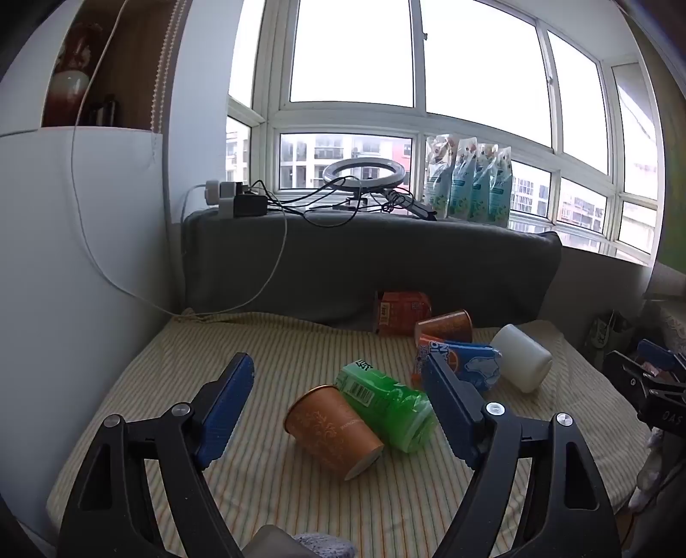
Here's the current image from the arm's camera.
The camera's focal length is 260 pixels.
sensor-to-copper-coloured paper cup at (332, 429) distance (cm): 21.1
direct distance the green bottle at (386, 403)–the copper-coloured paper cup at (332, 429) (cm): 6.6
distance from point (329, 77) to point (410, 131) (cm): 47.0
